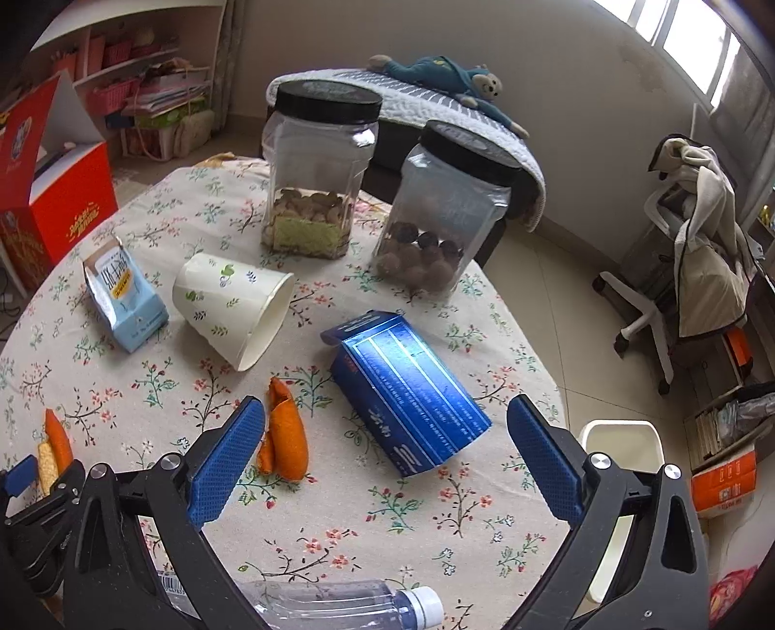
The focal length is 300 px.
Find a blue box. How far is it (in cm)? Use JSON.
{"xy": [407, 388], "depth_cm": 19.2}
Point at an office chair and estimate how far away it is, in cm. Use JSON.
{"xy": [643, 305], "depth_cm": 88.6}
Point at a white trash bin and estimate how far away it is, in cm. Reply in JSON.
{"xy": [620, 451], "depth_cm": 31.5}
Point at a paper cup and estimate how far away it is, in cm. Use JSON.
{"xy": [233, 306], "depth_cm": 18.2}
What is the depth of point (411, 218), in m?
0.25
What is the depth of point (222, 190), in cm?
31.5
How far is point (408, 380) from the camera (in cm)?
19.6
